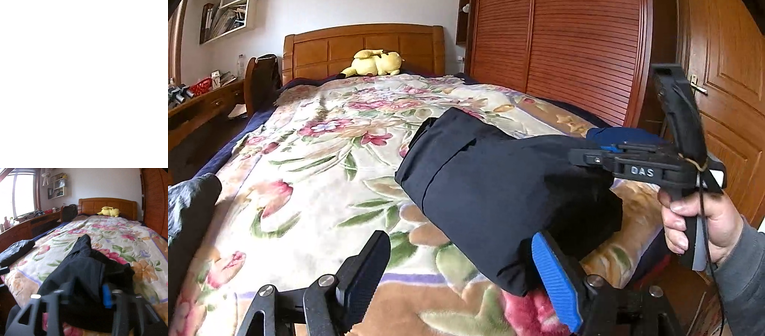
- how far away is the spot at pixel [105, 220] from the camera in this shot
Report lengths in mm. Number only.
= 1277
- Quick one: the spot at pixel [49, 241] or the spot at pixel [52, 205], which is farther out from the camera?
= spot at pixel [52, 205]
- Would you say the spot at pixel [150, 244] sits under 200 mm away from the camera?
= No.
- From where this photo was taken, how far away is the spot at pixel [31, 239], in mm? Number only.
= 544
